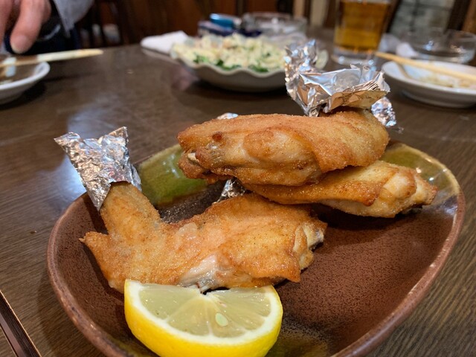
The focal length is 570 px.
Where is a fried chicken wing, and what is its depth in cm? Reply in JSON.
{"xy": [204, 242], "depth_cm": 21.4}
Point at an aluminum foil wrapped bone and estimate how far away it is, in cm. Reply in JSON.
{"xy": [334, 85], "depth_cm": 25.5}
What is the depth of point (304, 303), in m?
0.212
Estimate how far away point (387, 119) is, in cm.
27.0
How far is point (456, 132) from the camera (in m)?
0.313
